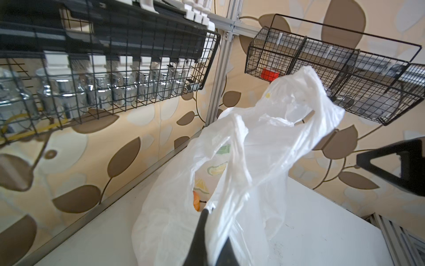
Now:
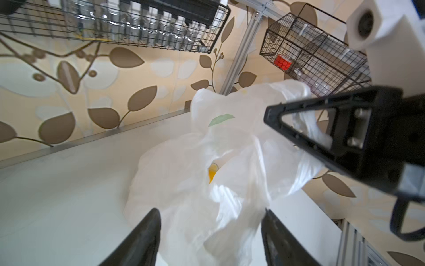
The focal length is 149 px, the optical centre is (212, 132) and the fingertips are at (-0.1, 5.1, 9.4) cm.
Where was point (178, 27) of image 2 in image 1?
[164, 71]
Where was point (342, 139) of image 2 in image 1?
out of view
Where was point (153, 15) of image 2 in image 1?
[128, 65]
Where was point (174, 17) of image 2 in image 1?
[156, 60]
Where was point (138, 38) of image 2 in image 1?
[110, 103]
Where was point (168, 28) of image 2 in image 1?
[150, 77]
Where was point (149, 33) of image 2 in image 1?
[126, 90]
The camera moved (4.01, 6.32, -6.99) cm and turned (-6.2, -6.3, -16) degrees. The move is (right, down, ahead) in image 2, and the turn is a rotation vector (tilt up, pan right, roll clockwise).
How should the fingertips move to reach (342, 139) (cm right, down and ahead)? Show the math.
Match in image 1: out of view, so can't triangulate
Depth ≈ 12.0 cm
Right of the camera = (x - centre x) × depth / focal length = (342 - 212) × 12.0 / 149 = 10.5 cm
Down from the camera = (y - centre y) × depth / focal length = (139 - 132) × 12.0 / 149 = 0.6 cm
From the fingertips = (right, down, depth) - fingertips = (10.5, 0.6, 12.0) - (-0.1, 5.1, 9.4) = (10.6, -4.5, 2.6) cm
Between the fingers? no
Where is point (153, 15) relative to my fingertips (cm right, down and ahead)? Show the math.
Match in image 1: (128, 65)
Lens distortion: small, but non-square pixels can throw off triangulation
Depth ≈ 21.5 cm
Right of the camera ≈ -8.5 cm
Down from the camera ≈ -15.9 cm
From the fingertips = (right, down, depth) - fingertips = (-8.5, -15.9, 21.5) - (-0.1, 5.1, 9.4) = (-8.4, -21.0, 12.1) cm
Between the fingers? no
